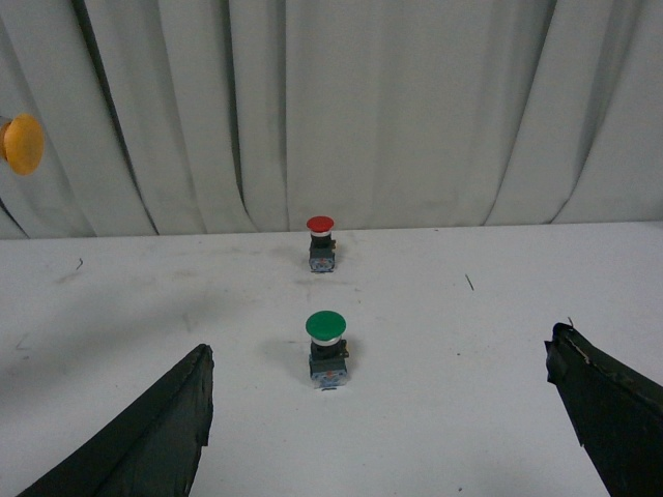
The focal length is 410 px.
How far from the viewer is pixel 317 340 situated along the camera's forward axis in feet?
1.26

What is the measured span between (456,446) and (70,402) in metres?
0.38

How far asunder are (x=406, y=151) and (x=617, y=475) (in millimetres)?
576

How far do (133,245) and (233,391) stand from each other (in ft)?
1.29

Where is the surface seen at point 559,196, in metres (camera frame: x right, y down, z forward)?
(0.370, -0.093, 0.665)

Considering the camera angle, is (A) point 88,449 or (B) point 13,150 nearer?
(A) point 88,449

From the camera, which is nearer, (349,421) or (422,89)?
(349,421)

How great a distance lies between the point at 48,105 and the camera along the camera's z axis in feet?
1.89

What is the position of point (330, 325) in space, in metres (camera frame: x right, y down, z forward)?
(-0.001, 0.068, 0.392)

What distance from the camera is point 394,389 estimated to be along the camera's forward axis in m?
0.42

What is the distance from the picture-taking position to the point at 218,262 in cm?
64.0

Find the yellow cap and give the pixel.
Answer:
(21, 143)

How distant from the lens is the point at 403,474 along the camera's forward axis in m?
0.34

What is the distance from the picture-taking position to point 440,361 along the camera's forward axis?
449 millimetres

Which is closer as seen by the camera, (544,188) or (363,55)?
(363,55)

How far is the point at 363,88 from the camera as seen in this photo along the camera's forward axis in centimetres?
56.4

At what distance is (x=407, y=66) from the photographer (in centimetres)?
54.9

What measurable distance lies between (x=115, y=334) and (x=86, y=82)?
1.140 ft
